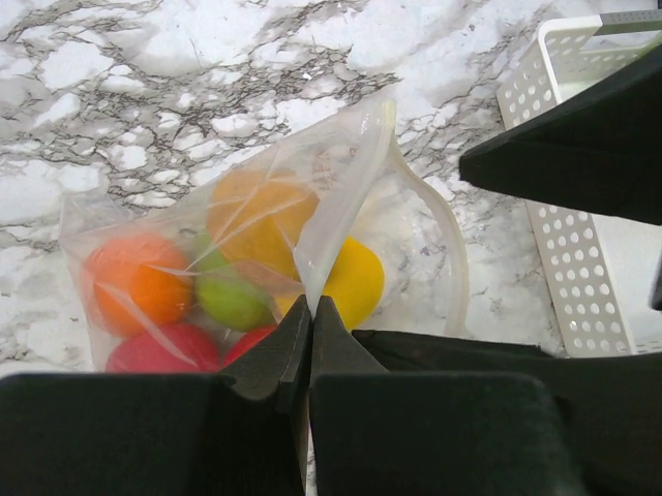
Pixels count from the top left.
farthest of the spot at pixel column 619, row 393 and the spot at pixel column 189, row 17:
the spot at pixel column 189, row 17
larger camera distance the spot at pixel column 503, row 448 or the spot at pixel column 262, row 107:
the spot at pixel column 262, row 107
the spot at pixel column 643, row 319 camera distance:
38.9 cm
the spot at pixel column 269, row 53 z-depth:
37.7 cm
